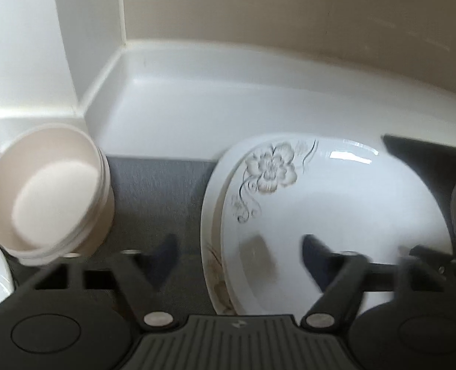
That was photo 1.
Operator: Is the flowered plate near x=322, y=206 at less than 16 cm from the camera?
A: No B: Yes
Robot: A
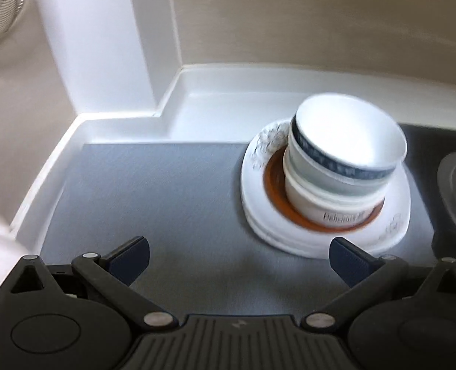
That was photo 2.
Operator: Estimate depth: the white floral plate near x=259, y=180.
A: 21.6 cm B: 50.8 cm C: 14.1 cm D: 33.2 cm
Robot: D
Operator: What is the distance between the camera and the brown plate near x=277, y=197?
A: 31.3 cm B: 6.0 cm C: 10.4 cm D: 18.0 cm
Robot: A
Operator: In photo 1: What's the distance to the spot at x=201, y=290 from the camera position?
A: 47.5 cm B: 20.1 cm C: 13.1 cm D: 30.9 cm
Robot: B
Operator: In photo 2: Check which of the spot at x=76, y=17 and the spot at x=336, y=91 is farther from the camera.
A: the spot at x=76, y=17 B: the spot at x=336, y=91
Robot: B
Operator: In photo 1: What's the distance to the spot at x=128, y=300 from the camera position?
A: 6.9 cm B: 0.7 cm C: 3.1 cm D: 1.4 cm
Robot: A
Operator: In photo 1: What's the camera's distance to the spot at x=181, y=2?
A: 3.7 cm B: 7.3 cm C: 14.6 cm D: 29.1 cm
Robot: D
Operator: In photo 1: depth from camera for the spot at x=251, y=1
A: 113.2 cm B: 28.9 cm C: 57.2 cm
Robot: B
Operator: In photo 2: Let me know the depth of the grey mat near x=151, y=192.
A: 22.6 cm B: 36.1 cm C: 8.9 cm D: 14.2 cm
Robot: B
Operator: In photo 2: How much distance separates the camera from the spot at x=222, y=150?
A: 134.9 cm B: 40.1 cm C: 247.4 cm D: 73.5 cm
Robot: B
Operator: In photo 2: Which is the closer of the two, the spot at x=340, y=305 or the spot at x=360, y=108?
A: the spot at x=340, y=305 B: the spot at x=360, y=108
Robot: A
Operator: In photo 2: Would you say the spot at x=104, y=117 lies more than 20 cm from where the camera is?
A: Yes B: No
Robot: A
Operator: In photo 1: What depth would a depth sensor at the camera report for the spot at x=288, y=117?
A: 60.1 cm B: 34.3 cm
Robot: B
